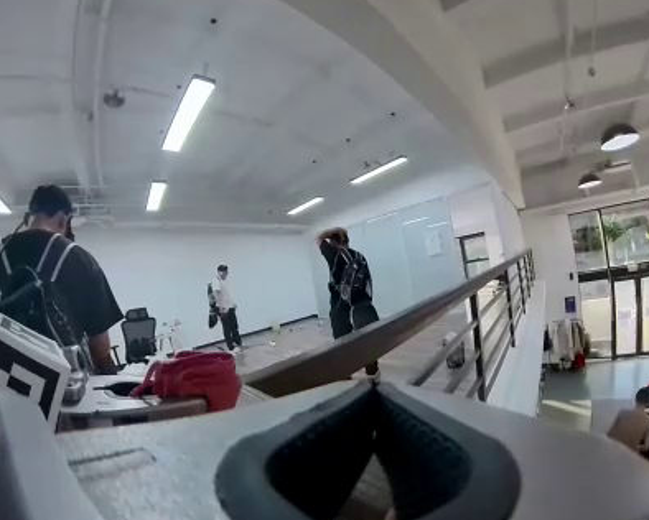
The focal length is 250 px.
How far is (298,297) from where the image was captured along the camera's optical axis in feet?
22.360

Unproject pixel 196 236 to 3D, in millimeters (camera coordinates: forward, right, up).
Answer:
(5597, -2948, 540)

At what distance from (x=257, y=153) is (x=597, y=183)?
671.7 centimetres

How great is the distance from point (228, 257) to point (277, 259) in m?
1.262

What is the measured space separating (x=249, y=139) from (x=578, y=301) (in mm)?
8389

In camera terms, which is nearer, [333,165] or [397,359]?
[397,359]

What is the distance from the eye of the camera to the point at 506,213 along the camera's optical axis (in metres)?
3.859

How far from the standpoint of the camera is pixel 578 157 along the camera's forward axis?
3.899m

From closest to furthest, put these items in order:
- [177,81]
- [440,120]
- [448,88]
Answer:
1. [448,88]
2. [440,120]
3. [177,81]

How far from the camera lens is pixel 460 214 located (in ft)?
13.936

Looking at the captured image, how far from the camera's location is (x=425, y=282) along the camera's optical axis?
4.586m

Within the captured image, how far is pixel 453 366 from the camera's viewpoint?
7.351 ft

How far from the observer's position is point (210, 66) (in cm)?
235.2

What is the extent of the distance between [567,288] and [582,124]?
4.117 m

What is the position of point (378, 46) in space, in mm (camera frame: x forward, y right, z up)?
(882, 194, 947)

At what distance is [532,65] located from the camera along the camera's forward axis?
2.022 m

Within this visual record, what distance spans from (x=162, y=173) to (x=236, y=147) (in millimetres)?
1676

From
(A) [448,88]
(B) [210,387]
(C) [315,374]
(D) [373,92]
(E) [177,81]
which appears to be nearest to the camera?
(B) [210,387]

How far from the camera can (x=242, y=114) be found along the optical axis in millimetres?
3333

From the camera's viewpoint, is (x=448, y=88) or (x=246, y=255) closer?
(x=448, y=88)

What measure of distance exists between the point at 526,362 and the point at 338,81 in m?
3.874

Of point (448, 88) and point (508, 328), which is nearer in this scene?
point (448, 88)

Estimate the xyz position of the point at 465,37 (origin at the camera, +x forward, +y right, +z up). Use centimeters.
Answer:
(200.3, 150.3, 265.6)
